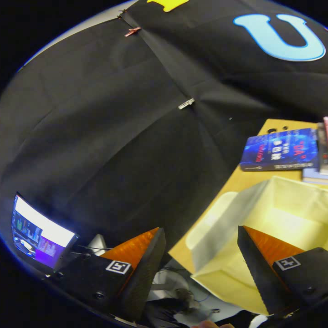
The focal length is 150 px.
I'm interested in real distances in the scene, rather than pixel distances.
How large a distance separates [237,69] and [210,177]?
80.1cm

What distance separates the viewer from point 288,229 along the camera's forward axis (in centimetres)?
23.7

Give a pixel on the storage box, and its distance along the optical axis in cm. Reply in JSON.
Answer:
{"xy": [307, 200], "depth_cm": 18.8}

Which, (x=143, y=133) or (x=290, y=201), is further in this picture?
(x=143, y=133)

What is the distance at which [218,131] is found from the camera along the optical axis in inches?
35.28

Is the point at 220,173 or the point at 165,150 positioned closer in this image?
the point at 165,150

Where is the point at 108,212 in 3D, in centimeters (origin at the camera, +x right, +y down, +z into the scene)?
(-30.7, 28.0, 71.5)

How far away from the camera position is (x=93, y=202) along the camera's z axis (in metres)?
0.675

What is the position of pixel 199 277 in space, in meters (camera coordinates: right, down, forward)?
(0.047, 0.244, 0.198)

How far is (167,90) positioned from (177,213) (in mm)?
856

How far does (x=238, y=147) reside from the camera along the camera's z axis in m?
0.919

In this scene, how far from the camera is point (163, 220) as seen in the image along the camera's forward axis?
34.55 inches

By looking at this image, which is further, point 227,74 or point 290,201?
point 227,74

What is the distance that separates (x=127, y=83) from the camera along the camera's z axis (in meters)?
0.645

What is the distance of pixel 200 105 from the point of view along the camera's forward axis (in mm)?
813

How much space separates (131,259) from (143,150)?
27.45 inches

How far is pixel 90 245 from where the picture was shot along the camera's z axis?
2.252ft

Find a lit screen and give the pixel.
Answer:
[40, 237]

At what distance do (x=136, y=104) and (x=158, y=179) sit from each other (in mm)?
471
